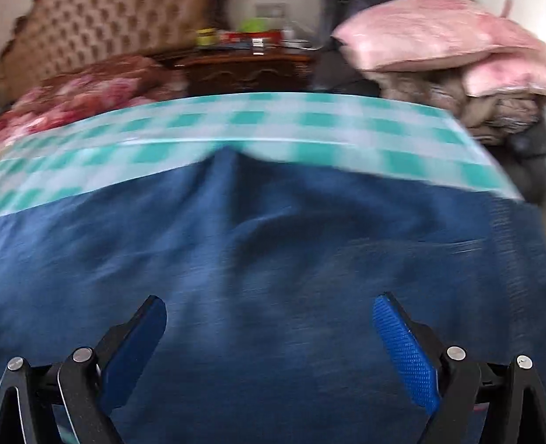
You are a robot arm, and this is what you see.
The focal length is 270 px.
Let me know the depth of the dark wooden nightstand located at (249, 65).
97.6 centimetres
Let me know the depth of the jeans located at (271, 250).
19.7 centimetres
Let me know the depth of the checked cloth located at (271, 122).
39.7 centimetres
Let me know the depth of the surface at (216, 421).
12.4 centimetres
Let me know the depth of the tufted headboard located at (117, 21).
106.7 centimetres
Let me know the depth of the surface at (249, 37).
104.3 centimetres
